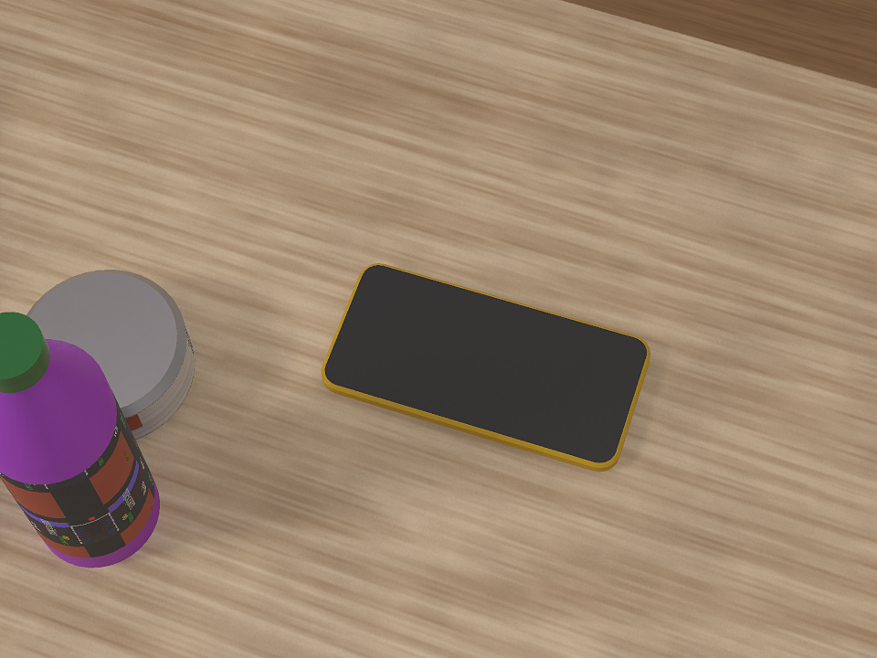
If I'm looking through this camera, how far away is the spot at [154, 376]? Give it in m.
Answer: approximately 0.852 meters
The phone at [488, 366]: less than 0.5 meters from camera?
Answer: no
How far off is the bottle at [70, 450] from whoever took this picture? Give it in m.
Answer: approximately 0.733 meters
What's the depth of the spot at [162, 373] in this frame? Give it in m.
Answer: approximately 0.853 meters
Depth-wise, the spot at [10, 323] or the spot at [712, 242]: which comes first?
Answer: the spot at [10, 323]
